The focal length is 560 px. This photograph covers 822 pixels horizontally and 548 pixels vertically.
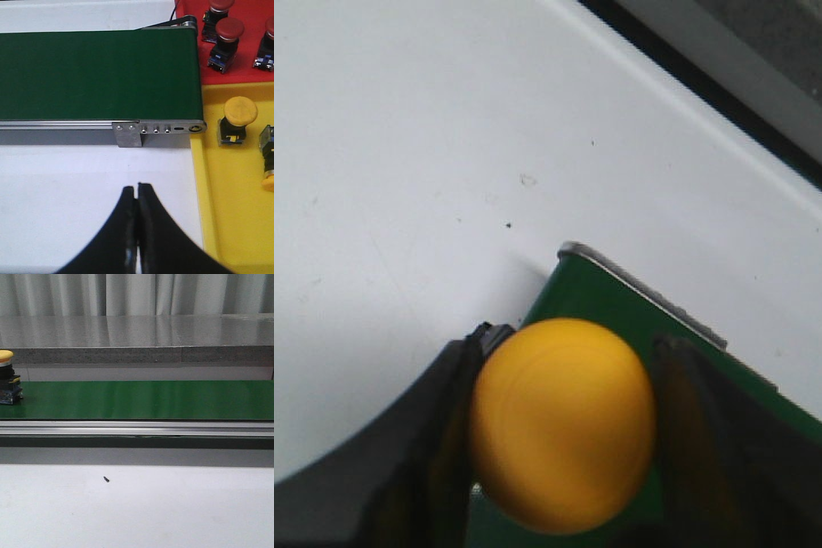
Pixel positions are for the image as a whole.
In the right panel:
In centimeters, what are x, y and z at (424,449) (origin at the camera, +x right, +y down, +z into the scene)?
(-1.8, 2.5, 8.2)

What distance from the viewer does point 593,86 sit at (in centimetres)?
32.6

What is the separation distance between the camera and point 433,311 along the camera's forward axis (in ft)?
0.89

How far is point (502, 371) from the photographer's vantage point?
0.361ft

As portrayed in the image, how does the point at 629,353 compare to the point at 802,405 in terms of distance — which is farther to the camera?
the point at 802,405

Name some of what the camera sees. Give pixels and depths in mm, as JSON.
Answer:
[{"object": "green belt", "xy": [591, 292], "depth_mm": 231}, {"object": "yellow button", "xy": [563, 425], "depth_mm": 105}]

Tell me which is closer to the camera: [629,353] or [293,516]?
[293,516]

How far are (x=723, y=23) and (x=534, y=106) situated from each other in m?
0.12

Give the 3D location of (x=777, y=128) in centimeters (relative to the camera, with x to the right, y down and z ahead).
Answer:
(15.1, -9.6, 36.3)

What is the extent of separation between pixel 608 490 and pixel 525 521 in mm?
16

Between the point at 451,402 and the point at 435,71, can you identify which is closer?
the point at 451,402

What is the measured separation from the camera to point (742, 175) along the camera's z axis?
13.83 inches

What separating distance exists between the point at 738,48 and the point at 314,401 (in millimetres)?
291

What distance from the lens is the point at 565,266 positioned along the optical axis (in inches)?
9.06

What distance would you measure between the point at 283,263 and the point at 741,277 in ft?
0.81

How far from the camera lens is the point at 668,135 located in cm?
33.7

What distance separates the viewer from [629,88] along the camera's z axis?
33.4 cm

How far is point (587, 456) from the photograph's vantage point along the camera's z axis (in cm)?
10.4
